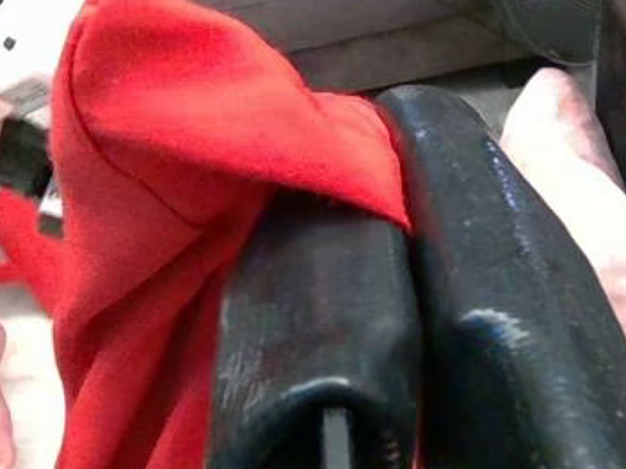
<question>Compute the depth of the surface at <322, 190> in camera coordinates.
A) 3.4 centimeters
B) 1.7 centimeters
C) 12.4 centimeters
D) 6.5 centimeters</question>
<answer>D)</answer>
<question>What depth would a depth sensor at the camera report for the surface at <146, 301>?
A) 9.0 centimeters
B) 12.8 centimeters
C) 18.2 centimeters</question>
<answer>A)</answer>
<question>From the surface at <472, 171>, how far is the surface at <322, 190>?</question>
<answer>1.4 centimeters</answer>
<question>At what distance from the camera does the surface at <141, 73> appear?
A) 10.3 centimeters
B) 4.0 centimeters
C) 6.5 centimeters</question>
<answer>C)</answer>
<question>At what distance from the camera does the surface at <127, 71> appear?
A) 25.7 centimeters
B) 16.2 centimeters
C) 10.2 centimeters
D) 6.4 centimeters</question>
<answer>D)</answer>
